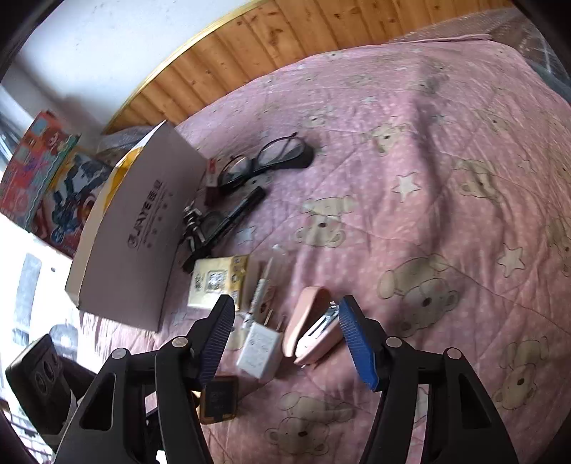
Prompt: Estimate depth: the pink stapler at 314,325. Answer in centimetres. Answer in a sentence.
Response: Along the camera's viewing axis, the pink stapler at 314,325 is 14.5 centimetres out.

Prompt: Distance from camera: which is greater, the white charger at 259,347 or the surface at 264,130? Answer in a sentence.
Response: Of the white charger at 259,347 and the surface at 264,130, the more remote from the camera is the surface at 264,130.

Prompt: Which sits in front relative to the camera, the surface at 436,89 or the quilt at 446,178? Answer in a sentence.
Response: In the comparison between the surface at 436,89 and the quilt at 446,178, the closer to the camera is the quilt at 446,178.

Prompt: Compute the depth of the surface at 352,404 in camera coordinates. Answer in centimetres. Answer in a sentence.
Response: The z-distance from the camera to the surface at 352,404 is 12.0 centimetres.

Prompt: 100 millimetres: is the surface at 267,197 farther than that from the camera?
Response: yes

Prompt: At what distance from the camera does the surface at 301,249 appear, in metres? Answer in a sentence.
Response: Along the camera's viewing axis, the surface at 301,249 is 0.204 metres out.

